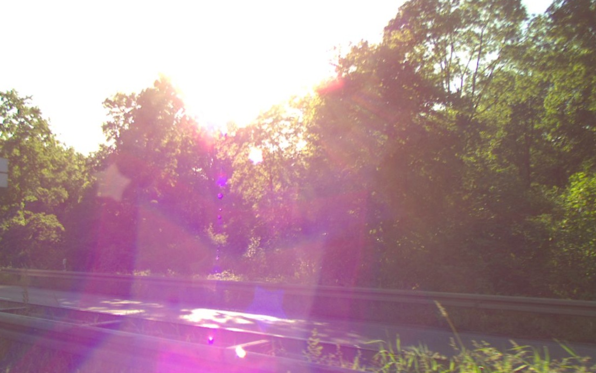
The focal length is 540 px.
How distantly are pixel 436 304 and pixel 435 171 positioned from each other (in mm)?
7743

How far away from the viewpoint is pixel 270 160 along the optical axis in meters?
32.1

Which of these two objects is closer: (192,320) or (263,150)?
(192,320)

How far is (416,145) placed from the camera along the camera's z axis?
59.4 ft

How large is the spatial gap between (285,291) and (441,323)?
457 cm

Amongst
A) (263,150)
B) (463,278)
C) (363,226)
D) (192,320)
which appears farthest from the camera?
(263,150)

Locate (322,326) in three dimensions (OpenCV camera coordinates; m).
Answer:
(0.55, 3.15, 12.52)

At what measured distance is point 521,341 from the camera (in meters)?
11.3

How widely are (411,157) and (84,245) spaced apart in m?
18.5

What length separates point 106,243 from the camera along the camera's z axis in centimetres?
2760

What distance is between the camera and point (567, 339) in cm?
1132

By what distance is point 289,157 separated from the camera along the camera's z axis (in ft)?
106

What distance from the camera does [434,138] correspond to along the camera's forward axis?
17522mm

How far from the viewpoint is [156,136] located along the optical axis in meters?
32.7

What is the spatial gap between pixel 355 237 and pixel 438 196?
3435mm

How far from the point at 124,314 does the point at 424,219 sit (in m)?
9.94

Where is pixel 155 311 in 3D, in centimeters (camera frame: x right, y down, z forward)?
(-386, 331, 1407)

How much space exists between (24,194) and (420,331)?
3453 cm

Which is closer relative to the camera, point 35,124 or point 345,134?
point 345,134

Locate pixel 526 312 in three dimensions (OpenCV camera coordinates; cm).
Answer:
(487, 267, 1236)

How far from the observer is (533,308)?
1211 cm

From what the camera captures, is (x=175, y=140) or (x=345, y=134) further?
(x=175, y=140)

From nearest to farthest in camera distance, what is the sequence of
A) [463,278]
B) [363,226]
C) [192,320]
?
1. [192,320]
2. [463,278]
3. [363,226]
